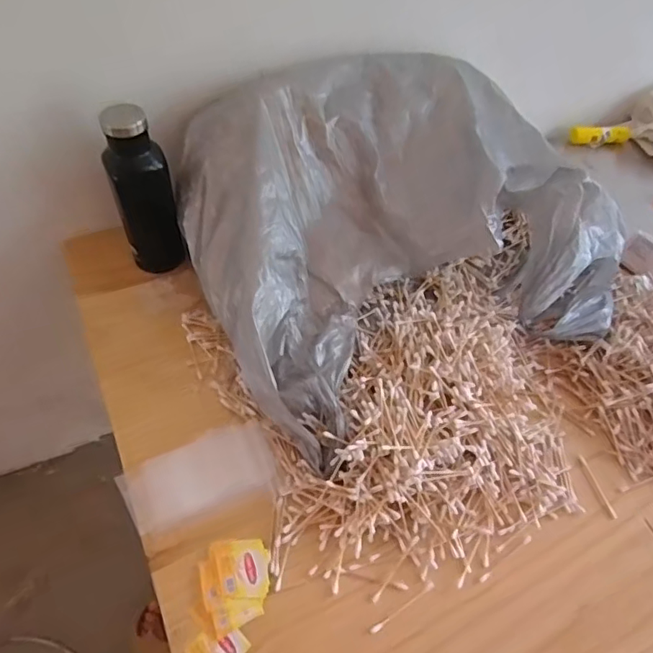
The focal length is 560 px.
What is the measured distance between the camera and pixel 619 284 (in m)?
0.740

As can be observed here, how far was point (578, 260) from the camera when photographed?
658mm

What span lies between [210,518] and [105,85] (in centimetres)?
49.8

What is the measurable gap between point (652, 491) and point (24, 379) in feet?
3.147

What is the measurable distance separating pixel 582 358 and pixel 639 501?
17.1 cm

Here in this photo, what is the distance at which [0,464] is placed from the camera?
0.970 m

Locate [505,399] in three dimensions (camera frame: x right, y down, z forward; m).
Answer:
(0.191, 0.079, 0.590)

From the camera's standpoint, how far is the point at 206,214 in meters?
0.663

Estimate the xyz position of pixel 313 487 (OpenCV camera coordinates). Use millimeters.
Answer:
(-13, 163, 570)

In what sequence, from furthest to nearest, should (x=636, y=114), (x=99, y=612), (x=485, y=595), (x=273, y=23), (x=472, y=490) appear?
(x=636, y=114)
(x=99, y=612)
(x=273, y=23)
(x=472, y=490)
(x=485, y=595)

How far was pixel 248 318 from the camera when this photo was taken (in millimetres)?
562

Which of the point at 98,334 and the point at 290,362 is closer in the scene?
the point at 290,362

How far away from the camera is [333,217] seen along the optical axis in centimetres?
67.4

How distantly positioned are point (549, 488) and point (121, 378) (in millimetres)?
479

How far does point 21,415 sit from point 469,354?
793 mm

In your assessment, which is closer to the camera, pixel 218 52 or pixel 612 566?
pixel 612 566

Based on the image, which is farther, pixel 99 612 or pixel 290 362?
pixel 99 612

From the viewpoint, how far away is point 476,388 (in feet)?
1.921

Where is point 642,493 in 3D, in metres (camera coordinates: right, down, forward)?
(0.331, 0.175, 0.572)

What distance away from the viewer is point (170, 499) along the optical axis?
550 millimetres

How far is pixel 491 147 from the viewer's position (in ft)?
2.155

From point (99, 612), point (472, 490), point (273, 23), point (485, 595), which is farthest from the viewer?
point (99, 612)

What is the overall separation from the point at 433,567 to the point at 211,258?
1.332 ft
